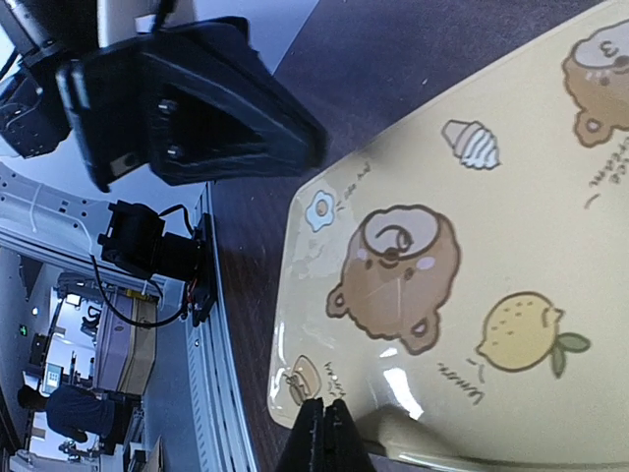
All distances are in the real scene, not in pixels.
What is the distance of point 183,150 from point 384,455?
0.440ft

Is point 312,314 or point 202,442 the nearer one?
point 312,314

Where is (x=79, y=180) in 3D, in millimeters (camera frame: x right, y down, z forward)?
(-475, -105, 537)

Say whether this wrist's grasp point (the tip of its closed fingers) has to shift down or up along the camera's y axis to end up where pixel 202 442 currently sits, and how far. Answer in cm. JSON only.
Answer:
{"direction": "down", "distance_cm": 17.6}

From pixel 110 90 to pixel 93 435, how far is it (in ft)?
9.858

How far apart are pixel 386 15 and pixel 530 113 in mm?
250

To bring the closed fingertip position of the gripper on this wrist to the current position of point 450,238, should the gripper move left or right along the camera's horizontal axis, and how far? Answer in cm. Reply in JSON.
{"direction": "right", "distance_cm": 3.5}

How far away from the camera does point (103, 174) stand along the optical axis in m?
0.127

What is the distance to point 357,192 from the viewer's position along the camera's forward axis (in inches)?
5.16

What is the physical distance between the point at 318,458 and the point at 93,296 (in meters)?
1.394

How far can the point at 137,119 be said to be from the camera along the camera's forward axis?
0.122 m

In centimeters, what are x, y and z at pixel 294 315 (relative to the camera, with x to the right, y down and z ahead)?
(-1.1, 3.5, 14.0)

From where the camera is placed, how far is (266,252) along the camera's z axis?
307 mm

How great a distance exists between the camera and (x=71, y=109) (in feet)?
0.337

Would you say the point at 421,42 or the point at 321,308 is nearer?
the point at 321,308

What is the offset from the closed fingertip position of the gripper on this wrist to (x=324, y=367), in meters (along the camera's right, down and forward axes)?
(0.000, -0.006, 0.022)

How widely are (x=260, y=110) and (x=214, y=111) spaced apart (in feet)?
0.139

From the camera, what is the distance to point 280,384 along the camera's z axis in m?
0.131

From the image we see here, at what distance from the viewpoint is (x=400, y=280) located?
100mm

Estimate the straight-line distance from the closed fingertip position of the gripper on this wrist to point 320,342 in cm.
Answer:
3.2

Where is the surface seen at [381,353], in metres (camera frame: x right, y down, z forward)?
(0.019, 0.036, 0.096)

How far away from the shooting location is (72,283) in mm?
1058

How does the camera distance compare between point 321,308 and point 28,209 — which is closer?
point 321,308

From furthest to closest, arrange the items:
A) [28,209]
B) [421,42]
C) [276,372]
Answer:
[28,209] → [421,42] → [276,372]

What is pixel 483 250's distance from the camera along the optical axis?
7.9 centimetres

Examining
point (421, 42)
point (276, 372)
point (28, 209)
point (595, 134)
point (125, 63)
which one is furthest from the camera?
point (28, 209)

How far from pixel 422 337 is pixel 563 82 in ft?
0.266
